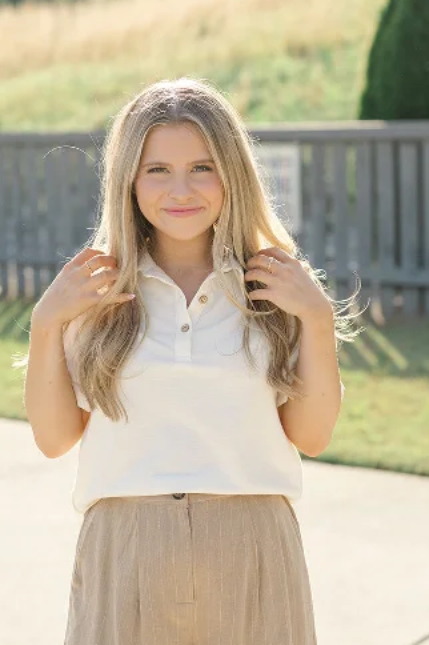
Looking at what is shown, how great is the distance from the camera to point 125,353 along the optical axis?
223cm

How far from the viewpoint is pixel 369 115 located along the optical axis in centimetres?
1022

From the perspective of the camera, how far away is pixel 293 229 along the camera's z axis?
9698 millimetres

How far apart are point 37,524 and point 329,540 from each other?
42.9 inches

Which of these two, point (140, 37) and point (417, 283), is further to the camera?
point (140, 37)

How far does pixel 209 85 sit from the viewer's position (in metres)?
2.37

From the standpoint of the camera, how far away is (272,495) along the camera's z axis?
2264 millimetres

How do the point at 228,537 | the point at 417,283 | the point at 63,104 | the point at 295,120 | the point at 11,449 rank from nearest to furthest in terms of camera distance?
the point at 228,537
the point at 11,449
the point at 417,283
the point at 295,120
the point at 63,104

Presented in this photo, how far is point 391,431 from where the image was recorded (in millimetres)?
6333

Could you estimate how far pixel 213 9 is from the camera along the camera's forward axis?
2283 centimetres

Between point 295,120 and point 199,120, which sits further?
point 295,120

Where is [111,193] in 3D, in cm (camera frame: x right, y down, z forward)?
(-17, -21, 234)

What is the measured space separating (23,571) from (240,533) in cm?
261

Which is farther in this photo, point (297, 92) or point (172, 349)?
point (297, 92)

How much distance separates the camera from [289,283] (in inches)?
88.5

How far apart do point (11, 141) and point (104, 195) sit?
897 centimetres

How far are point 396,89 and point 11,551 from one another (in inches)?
230

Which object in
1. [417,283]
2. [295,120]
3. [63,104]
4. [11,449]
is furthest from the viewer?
[63,104]

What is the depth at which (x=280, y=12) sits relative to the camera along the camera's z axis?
21418 millimetres

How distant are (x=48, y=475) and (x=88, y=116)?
42.9 feet

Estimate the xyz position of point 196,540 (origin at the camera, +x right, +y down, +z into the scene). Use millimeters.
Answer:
(-28, 334, 2180)

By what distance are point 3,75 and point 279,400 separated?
20.9 meters

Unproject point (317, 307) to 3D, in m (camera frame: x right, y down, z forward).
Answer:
(0.16, -0.02, 2.26)
